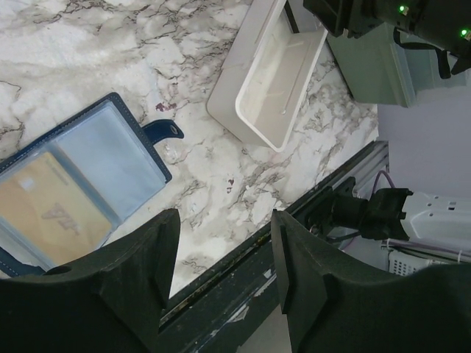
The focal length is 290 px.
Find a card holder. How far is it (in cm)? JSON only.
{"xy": [72, 185], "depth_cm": 23.7}
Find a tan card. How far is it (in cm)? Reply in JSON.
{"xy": [43, 202], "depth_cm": 21.6}
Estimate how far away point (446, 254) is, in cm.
74.6
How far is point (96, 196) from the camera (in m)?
0.253
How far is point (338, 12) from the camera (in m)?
0.318
